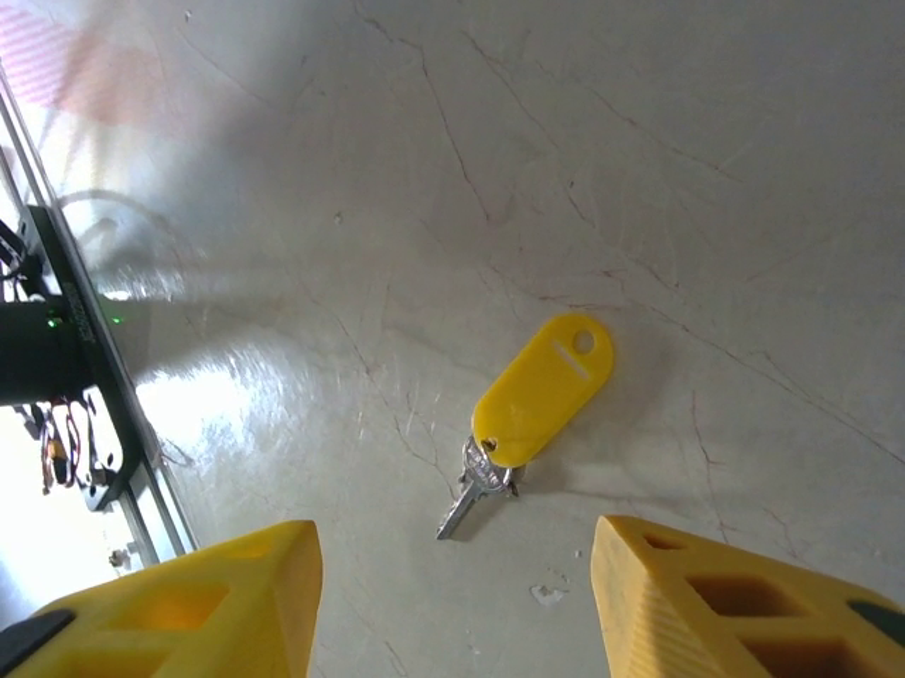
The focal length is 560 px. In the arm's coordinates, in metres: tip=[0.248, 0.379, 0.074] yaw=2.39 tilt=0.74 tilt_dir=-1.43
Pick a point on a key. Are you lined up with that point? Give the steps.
Key: at (545, 389)
Spot straight below the gripper: (591, 471)
Offset right in the image: about -0.011 m
Offset up in the image: about 0.022 m
Image right, in the arm's axes = (cos(yaw), sin(yaw)) = (cos(2.39), sin(2.39)) = (-0.731, 0.683)
Image up, in the arm's axes = (-sin(yaw), cos(yaw)) = (-0.683, -0.731)
Move = offset right * image right + offset up * image up = -0.011 * (-0.731, 0.683) + 0.022 * (-0.683, -0.731) = (-0.007, -0.024) m
New position = tip + move = (0.248, 0.379) + (-0.007, -0.024) = (0.241, 0.355) m
Distance to move = sqrt((-0.007)^2 + (-0.024)^2) = 0.025 m
Lined up (within 0.02 m)? 0.025 >= 0.02, so no
